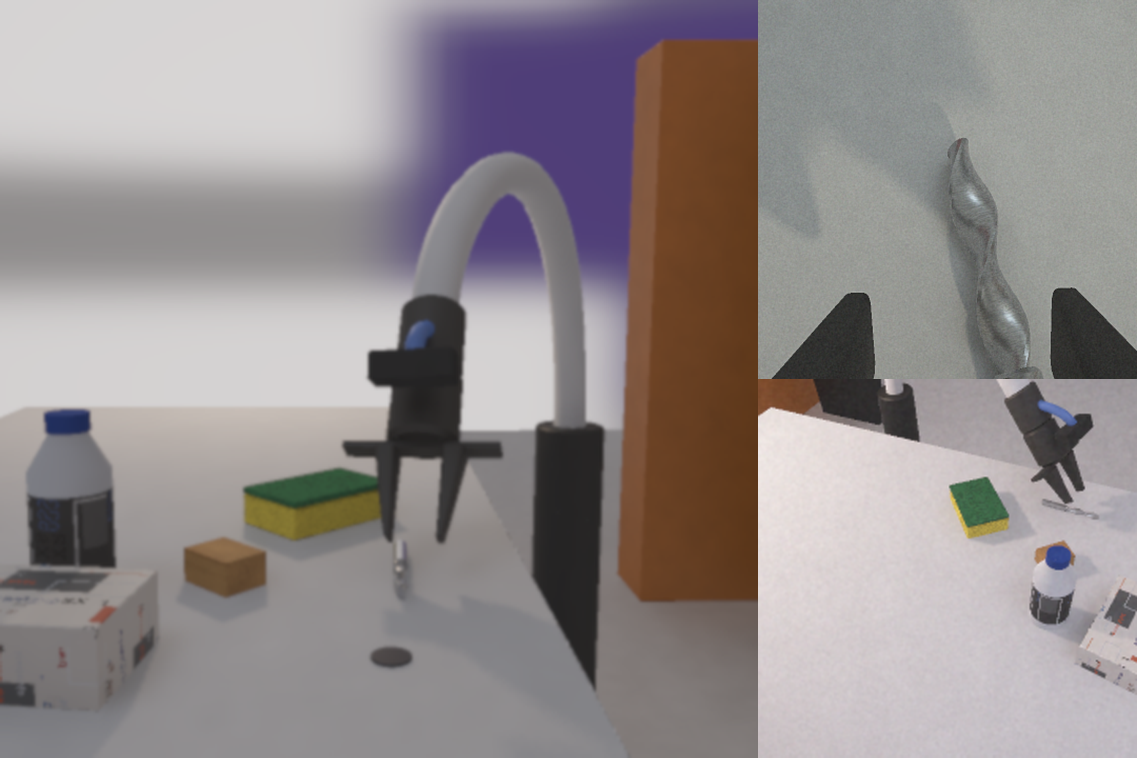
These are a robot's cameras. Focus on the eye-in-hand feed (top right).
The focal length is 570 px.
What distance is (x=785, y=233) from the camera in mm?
148

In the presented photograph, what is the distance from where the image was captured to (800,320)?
0.139 meters

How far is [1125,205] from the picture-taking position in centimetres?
14.4

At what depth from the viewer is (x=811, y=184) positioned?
0.499ft

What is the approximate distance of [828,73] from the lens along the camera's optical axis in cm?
16.4

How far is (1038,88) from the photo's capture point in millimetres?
158

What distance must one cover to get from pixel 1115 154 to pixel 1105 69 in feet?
0.085

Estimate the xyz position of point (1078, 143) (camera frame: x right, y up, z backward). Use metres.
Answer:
(0.035, 0.012, -0.151)

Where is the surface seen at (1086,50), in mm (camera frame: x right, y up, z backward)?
(39, 40, -162)

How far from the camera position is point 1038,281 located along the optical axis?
0.456 feet

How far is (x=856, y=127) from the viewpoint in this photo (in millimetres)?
157

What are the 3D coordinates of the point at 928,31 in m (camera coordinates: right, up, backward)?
(-0.005, 0.046, -0.167)

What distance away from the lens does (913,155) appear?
0.153 metres
